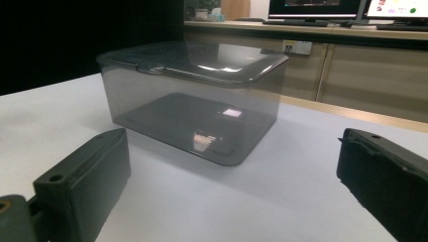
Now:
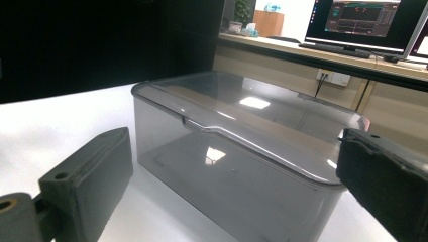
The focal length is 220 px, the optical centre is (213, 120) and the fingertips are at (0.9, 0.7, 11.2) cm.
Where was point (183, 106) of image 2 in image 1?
[136, 60]
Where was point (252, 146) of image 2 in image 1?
[187, 74]
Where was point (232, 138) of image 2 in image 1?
[173, 72]
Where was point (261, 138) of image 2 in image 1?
[194, 69]
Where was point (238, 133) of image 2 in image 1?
[178, 68]
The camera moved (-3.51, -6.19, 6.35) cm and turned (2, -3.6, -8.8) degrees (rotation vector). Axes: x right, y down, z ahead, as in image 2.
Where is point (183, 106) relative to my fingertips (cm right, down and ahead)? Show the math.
Match in image 1: (136, 60)
Lens distortion: small
With the camera's turn undone = (136, 60) rotated by (-2, 3.6, 8.8) degrees = (161, 59)
Shift in y = 59 − 106 = -47 px
Pixels from centre = 59 − 120 = -61 px
Depth = (focal length × move down − pixels from centre × move ahead) ÷ shift = (220 × (-6.19) − (-61) × 6.35) ÷ (-47) = (-1361.8 − (-387.35)) ÷ (-47) = -974.45 ÷ (-47) = 20.7 cm
Right of the camera = (x − centre x) × depth ÷ focal length = (183 − 213) × 20.7 ÷ 220 = -2.8 cm
Down from the camera = (y − centre y) × depth ÷ focal length = (106 − 120) × 20.7 ÷ 220 = -1.3 cm
Offset = (right, down, depth) − fingertips = (-2.8, -1.3, 20.7) − (0.9, 0.7, 11.2) = (-3.7, -2.0, 9.5) cm
Is that point where the fingertips would close? no
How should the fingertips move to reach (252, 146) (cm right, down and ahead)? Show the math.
Match in image 1: (187, 74)
Lens distortion: small
With the camera's turn undone = (187, 74) rotated by (-2, 3.6, 8.8) degrees = (208, 80)
Shift in y = 80 − 146 = -66 px
Pixels from centre = 80 − 120 = -40 px
Depth = (focal length × move down − pixels from centre × move ahead) ÷ shift = (220 × (-6.19) − (-40) × 6.35) ÷ (-66) = (-1361.8 − (-254)) ÷ (-66) = -1107.8 ÷ (-66) = 16.8 cm
Right of the camera = (x − centre x) × depth ÷ focal length = (252 − 213) × 16.8 ÷ 220 = 3.0 cm
Down from the camera = (y − centre y) × depth ÷ focal length = (146 − 120) × 16.8 ÷ 220 = 2.0 cm
Offset = (right, down, depth) − fingertips = (3.0, 2.0, 16.8) − (0.9, 0.7, 11.2) = (2.1, 1.3, 5.6) cm
Is that point where the fingertips would close? no
